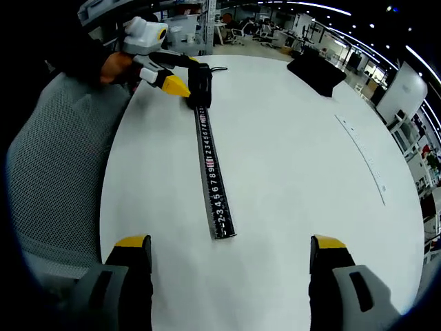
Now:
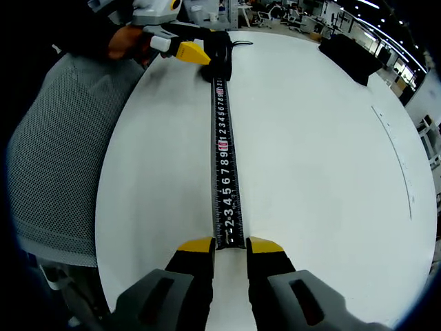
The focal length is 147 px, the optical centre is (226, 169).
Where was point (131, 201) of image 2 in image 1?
[135, 215]
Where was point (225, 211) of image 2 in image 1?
[217, 211]
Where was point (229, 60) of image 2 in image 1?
[209, 89]
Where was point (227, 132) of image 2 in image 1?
[211, 152]
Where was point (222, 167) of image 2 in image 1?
[211, 179]
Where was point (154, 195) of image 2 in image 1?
[155, 208]
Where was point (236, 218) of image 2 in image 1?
[226, 215]
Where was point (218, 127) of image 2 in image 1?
[204, 148]
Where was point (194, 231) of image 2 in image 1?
[193, 233]
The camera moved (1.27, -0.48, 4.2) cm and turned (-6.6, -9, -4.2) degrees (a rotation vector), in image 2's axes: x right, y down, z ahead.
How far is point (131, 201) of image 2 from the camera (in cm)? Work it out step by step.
Match in image 1: (135, 215)
Lens distortion: too large to triangulate
Estimated depth ≈ 14.6 cm
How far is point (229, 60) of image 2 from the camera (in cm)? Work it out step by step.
Match in image 1: (209, 89)
Lens distortion: too large to triangulate
Estimated depth ≈ 19.0 cm
